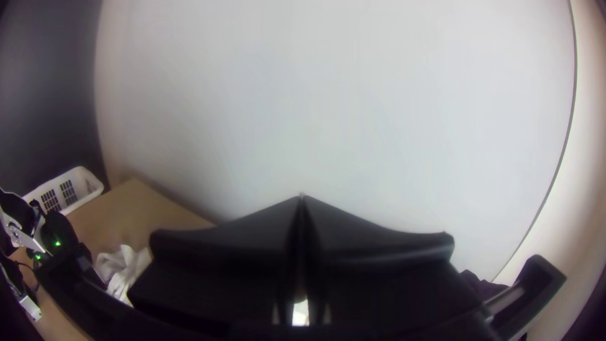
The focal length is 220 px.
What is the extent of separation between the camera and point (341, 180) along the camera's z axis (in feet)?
1.771

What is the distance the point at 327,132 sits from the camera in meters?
0.510

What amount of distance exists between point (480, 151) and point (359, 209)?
358 millimetres

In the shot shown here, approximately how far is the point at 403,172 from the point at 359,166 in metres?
0.112

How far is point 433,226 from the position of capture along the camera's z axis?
0.504 metres

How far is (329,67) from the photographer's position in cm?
46.0

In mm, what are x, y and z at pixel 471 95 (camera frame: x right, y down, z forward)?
(383, -113, 375)

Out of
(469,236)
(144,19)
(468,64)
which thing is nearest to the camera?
(468,64)

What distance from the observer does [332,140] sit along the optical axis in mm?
513

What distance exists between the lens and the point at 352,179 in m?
0.529

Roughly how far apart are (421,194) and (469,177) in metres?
0.144

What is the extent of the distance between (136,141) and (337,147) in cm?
90.0

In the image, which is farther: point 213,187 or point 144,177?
point 144,177

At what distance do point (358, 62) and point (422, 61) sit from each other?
145 mm

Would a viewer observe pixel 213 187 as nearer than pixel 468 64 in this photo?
No

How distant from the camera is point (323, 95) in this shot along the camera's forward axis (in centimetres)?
48.5

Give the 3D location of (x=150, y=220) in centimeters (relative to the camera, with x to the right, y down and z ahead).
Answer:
(-47.4, 23.5, 51.9)

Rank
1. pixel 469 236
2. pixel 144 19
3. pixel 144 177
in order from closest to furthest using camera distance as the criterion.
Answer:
pixel 469 236 < pixel 144 19 < pixel 144 177

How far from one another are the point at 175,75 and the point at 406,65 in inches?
26.43

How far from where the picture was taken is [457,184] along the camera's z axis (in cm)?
44.8

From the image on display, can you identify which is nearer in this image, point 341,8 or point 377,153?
point 341,8

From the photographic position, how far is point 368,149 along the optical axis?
494 mm

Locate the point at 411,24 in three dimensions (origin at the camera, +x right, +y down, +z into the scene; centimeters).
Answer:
(23.4, -25.9, 37.4)
